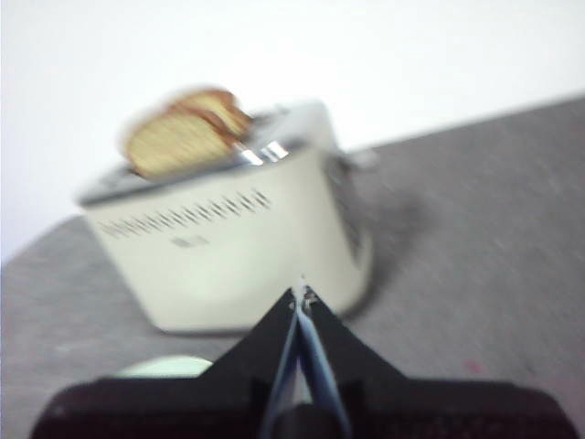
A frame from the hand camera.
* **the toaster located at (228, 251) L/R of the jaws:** Left.
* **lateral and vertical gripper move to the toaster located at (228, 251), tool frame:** 6.1 cm to the left, 8.5 cm down.
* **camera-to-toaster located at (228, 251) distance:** 35.9 cm.
